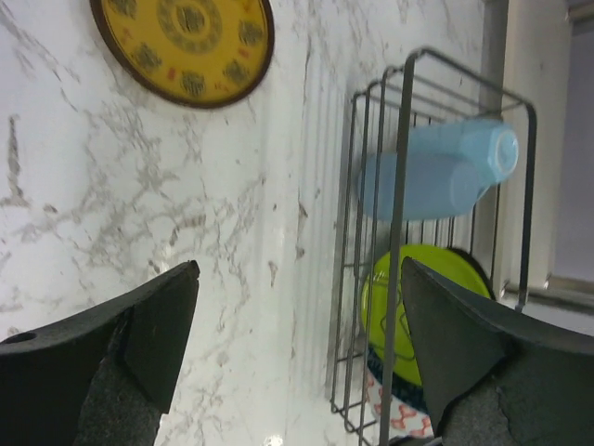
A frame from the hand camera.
The horizontal direction the yellow plate near (200, 53) must move in the image to reach the rack near (425, 95) is right.
Pushing the rack near (425, 95) to the yellow plate near (200, 53) moves it, in depth from the camera, closer
